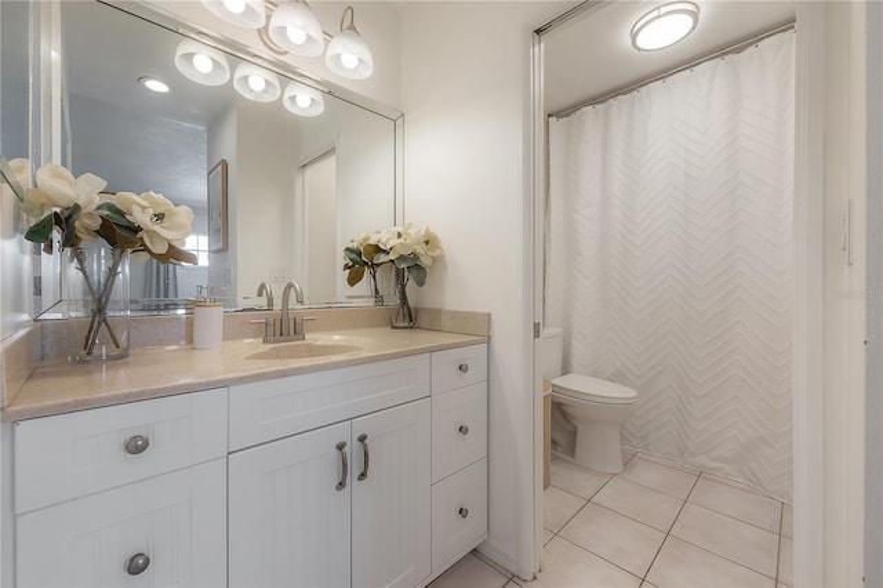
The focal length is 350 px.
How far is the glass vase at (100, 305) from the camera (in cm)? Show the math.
Endpoints: (81, 247), (81, 362)
Real size ≈ 30.1 cm
Size in pixels = 362 - 247 = 115 px
Distance = focal length × real size / size in pixels = 350 × 30.1 / 115 = 91.6 cm
